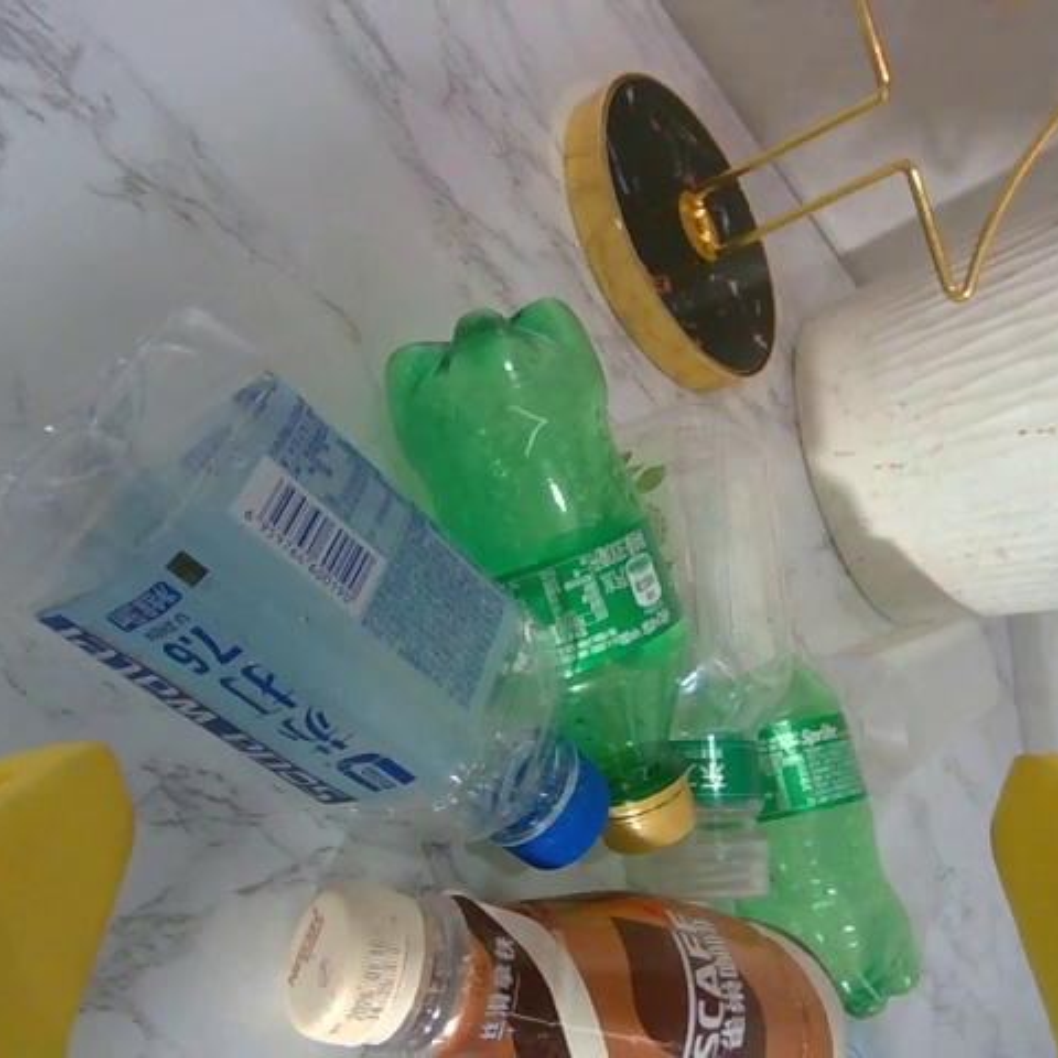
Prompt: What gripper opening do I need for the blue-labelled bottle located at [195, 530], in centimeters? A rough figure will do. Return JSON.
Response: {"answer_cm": 6}

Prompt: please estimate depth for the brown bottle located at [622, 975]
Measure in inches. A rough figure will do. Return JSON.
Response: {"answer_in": 8}

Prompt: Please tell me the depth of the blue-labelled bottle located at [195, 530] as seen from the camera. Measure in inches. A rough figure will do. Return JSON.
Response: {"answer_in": 6}

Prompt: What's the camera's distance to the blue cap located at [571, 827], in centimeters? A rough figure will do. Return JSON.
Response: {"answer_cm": 22}

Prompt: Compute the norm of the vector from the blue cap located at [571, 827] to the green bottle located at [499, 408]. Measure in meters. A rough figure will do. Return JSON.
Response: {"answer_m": 0.11}

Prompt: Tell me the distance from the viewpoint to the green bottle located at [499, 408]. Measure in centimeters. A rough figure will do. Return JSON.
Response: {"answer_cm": 23}

